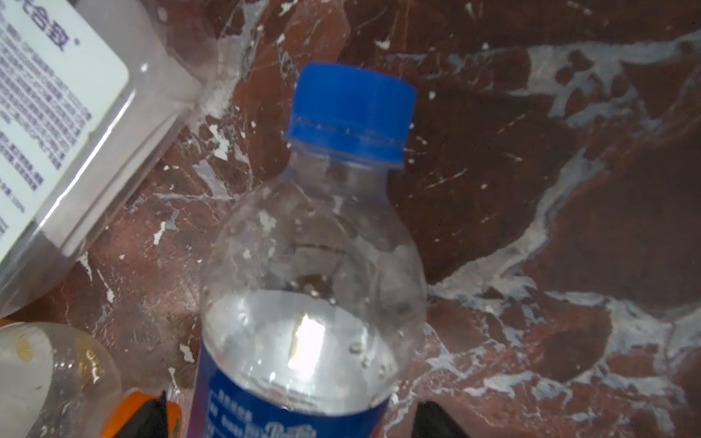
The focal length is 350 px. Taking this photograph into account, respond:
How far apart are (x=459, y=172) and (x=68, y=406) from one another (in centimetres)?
15.5

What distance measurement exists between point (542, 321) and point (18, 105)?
0.583ft

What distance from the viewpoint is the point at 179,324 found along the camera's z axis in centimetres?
13.9

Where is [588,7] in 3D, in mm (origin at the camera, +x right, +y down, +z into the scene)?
(68, -58, 118)

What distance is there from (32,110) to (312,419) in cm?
10.5

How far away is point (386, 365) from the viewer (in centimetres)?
9.1

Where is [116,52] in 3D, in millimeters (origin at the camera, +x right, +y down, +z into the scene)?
(-58, -39, 78)

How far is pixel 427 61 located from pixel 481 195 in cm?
4.5

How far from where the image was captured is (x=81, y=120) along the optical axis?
0.269 ft

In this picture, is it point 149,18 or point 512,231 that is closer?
point 149,18

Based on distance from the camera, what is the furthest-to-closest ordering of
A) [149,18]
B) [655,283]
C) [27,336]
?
1. [655,283]
2. [27,336]
3. [149,18]

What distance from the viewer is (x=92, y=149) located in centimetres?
8.4

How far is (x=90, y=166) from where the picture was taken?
8.6 cm

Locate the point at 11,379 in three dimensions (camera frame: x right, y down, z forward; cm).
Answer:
(-11.5, 5.1, 10.1)

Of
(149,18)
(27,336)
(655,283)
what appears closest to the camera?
(149,18)

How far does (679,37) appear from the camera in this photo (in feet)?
0.394

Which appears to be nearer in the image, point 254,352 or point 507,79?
point 254,352

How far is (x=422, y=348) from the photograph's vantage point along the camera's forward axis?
0.464 ft

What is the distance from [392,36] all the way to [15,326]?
16.8 cm

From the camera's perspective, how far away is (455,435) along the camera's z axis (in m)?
0.084

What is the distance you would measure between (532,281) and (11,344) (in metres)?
0.186

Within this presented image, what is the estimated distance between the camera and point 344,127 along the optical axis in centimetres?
8.3
